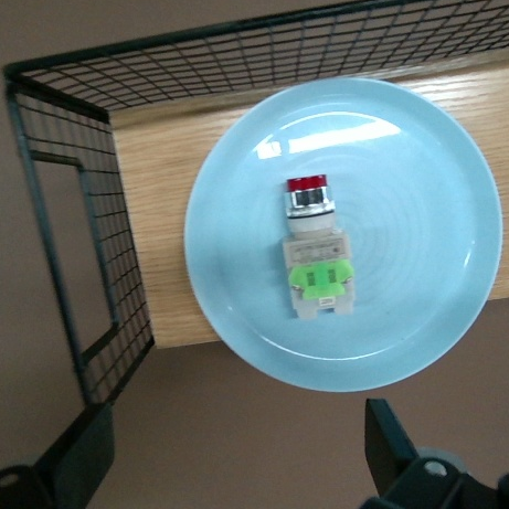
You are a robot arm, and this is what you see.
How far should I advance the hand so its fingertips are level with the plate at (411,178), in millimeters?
94 millimeters

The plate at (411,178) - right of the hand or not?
yes

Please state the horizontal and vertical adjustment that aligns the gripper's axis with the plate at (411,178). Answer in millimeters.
right: 93 millimeters, up: 96 millimeters

